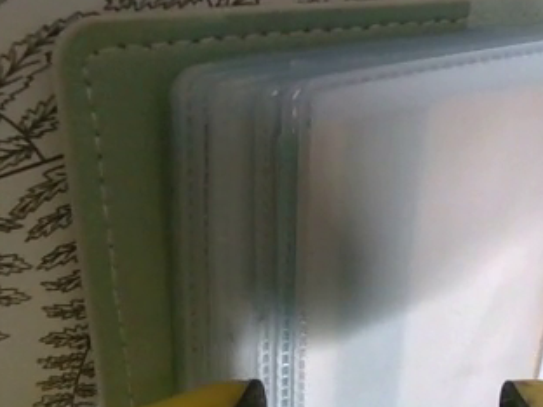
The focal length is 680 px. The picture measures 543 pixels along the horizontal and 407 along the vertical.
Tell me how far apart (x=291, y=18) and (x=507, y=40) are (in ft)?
0.112

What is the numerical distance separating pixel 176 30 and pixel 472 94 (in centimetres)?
4.2

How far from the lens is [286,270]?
9.2 centimetres

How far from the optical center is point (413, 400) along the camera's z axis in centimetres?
11.7

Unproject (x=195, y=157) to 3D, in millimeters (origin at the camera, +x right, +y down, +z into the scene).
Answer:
(-9, -6, 86)

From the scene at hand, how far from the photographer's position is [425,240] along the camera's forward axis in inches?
4.01

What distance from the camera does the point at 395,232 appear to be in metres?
0.098

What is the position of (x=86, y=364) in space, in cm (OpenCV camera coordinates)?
(-2.6, 2.2, 10.1)

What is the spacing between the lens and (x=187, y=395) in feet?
0.290

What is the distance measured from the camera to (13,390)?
98 millimetres

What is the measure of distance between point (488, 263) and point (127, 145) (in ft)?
0.203

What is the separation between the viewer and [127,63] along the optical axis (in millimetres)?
83

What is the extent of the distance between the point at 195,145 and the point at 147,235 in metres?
0.017

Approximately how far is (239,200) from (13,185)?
26mm

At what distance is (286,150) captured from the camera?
84 mm

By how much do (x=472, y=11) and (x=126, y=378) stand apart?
0.076 metres

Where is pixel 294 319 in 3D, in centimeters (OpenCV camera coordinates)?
(0.3, 1.6, 9.6)

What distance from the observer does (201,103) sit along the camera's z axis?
82mm
